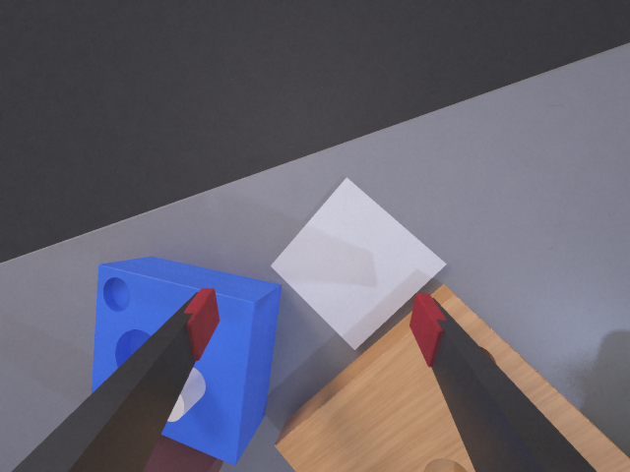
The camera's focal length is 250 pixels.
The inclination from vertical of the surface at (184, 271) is 0°.
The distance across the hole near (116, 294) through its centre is 2.3 cm.
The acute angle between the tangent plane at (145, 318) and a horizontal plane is 0°.
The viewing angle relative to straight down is 15°.
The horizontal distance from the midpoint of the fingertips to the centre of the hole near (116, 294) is 13.4 cm.
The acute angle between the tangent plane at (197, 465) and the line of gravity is 0°.
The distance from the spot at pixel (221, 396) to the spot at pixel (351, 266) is 10.8 cm.
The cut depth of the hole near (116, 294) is 0.6 cm.
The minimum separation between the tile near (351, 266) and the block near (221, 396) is 0.6 cm.
